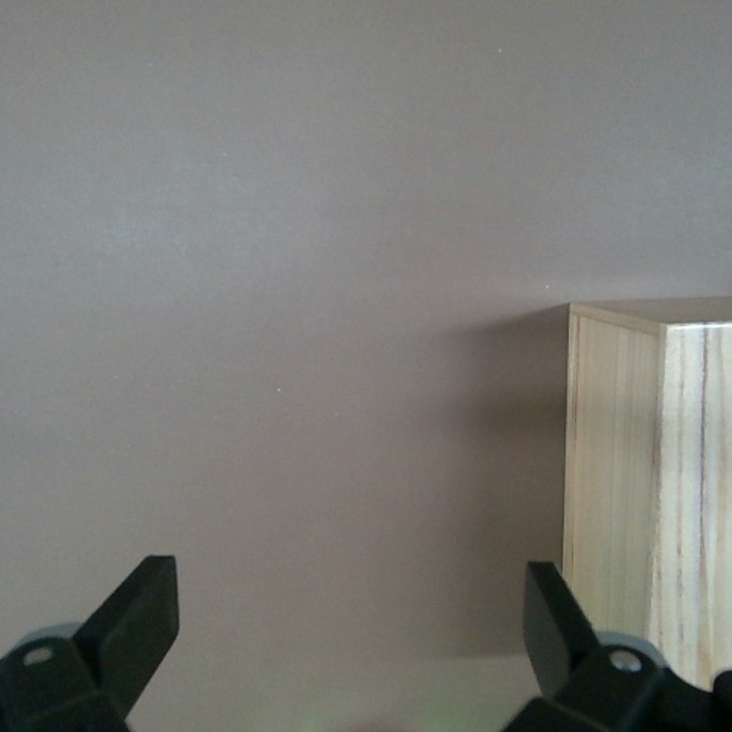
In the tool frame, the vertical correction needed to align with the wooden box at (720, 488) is 4.7 centimeters down.
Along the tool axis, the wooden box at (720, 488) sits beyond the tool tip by 26.6 centimeters.
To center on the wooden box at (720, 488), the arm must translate right.
